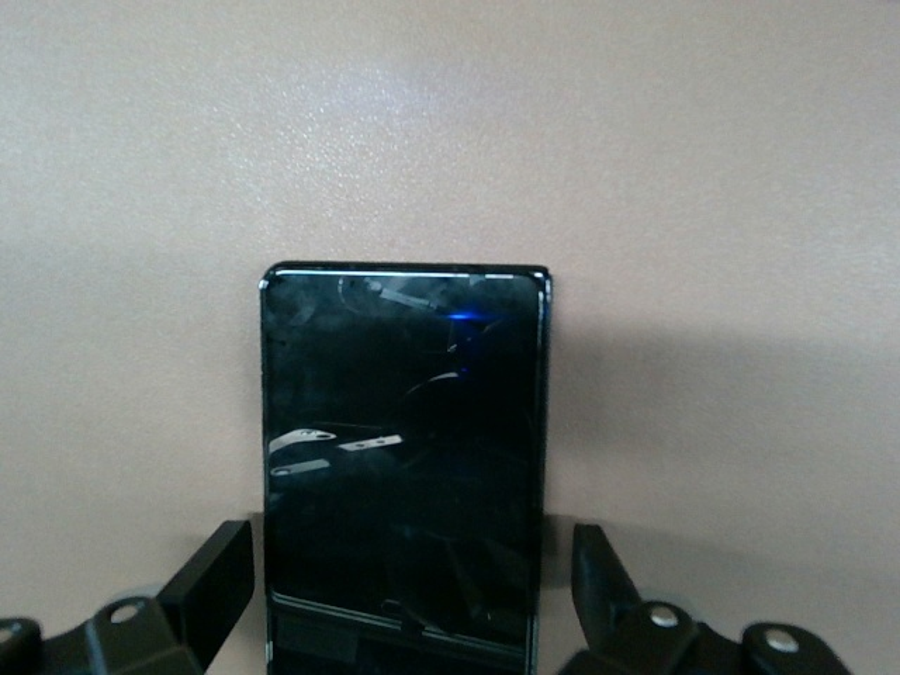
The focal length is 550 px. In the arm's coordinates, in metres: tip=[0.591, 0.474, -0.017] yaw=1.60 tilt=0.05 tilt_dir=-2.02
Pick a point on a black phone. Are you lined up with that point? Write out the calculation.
Black phone: pixel (404, 371)
Where the gripper would land: (417, 537)
Error right in the picture ≈ 0.001 m
Error up in the picture ≈ 0.054 m
Picture right, in the arm's axes = (cos(yaw), sin(yaw)) = (cos(1.60), sin(1.60)) = (-0.029, 1.000)
Picture up, in the arm's axes = (-sin(yaw), cos(yaw)) = (-1.000, -0.029)
Move = error right × picture right + error up × picture up = 0.001 × (-0.029, 1.000) + 0.054 × (-1.000, -0.029) = (-0.054, -0.001) m
Target = tip + move = (0.591, 0.474) + (-0.054, -0.001) = (0.537, 0.473) m
Length of the move = √((-0.054)² + (-0.001)²) = 0.054 m
Lined up (within 0.02 m)? 0.054 ≥ 0.02, so no
